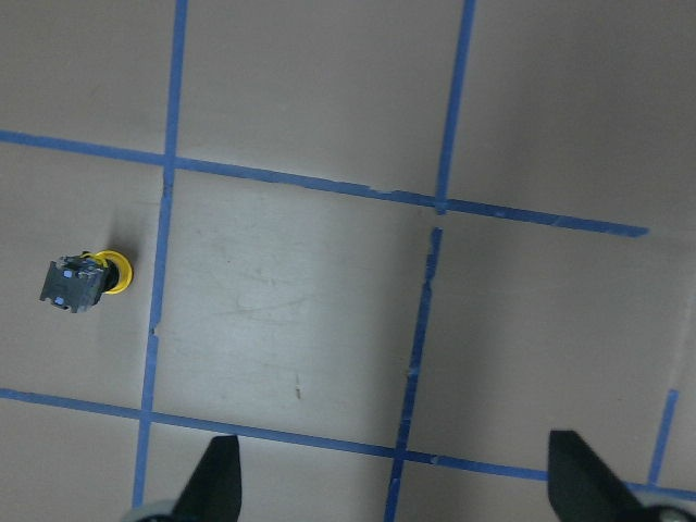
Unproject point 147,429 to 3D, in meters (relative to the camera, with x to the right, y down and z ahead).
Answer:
(-0.193, 0.157, 0.477)

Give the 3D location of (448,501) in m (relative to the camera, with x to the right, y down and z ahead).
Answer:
(0.094, 0.230, 0.485)

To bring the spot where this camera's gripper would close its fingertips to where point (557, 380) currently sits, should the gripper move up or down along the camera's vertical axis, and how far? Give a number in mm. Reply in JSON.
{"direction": "down", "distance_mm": 51}

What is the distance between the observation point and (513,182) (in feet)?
1.45

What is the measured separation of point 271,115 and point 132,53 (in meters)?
0.13

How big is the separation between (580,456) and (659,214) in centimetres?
39.5

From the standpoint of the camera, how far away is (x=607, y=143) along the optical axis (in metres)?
0.44

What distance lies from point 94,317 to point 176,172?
0.15 m

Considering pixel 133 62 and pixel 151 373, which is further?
pixel 151 373

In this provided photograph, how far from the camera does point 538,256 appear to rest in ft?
1.48

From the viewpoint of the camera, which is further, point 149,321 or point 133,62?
point 149,321

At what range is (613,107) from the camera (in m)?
0.43

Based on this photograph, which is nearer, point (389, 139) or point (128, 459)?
point (389, 139)

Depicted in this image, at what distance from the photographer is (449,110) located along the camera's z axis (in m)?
0.43

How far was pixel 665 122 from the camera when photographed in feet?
1.43

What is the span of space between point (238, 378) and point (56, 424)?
0.18 m

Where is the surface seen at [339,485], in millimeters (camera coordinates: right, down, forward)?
(-11, 214, 484)

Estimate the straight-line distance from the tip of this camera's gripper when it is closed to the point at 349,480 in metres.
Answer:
0.36

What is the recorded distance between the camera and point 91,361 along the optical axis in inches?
18.44

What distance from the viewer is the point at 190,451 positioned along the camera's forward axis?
0.48m

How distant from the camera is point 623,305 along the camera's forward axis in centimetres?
45.7

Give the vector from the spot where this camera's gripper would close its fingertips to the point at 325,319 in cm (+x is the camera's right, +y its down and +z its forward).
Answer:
(-3.6, -0.6, 30.1)

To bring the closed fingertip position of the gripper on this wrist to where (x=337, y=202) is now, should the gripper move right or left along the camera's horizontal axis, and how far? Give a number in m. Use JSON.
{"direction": "left", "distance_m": 0.024}

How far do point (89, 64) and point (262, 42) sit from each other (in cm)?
15.0

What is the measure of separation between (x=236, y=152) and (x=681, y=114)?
0.39 m
